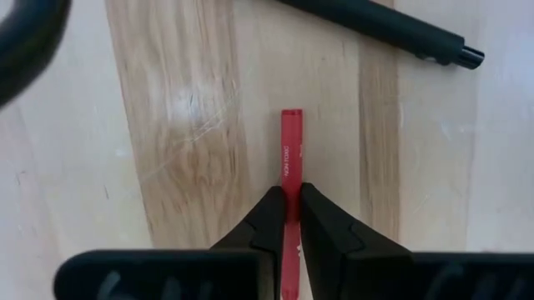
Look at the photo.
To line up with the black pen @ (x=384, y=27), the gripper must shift right.
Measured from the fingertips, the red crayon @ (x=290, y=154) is 2.6 centimeters away.
